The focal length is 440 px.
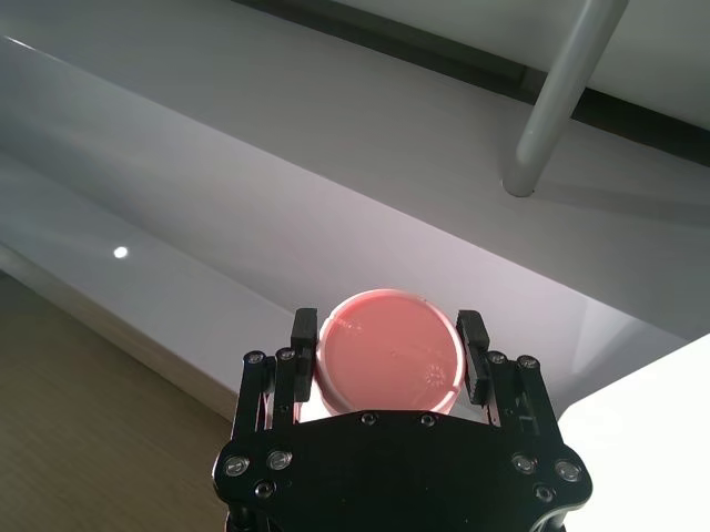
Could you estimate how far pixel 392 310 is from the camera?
0.546 ft

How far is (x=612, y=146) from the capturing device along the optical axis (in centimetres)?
76.0

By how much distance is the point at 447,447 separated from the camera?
0.108m

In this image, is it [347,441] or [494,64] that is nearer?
[347,441]

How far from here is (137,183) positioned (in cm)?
106.2

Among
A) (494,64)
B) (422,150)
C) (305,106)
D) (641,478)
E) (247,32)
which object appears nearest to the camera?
(641,478)

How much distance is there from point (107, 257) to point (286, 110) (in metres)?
0.784

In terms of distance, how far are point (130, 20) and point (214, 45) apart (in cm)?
22.2

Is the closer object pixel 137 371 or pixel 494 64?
pixel 494 64

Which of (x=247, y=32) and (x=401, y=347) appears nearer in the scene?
(x=401, y=347)

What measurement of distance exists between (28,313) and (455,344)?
1.434 metres

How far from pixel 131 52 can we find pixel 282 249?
497 millimetres

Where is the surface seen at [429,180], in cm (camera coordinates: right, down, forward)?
(11.3, -14.2, 68.2)

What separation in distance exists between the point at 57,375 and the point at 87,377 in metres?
0.078

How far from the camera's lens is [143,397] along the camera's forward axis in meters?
1.097

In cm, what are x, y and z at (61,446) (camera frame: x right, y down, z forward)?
(-69.3, 41.1, 101.3)

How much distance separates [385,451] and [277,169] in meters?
0.662

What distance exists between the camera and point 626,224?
648 mm

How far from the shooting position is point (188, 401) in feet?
3.605

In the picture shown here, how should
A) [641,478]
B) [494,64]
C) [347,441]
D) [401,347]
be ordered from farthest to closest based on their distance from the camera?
1. [494,64]
2. [641,478]
3. [401,347]
4. [347,441]

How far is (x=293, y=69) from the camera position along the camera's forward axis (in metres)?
0.857

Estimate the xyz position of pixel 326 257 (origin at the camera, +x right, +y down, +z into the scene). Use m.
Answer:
(-0.059, -0.025, 0.843)

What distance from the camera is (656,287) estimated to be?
1.898 ft
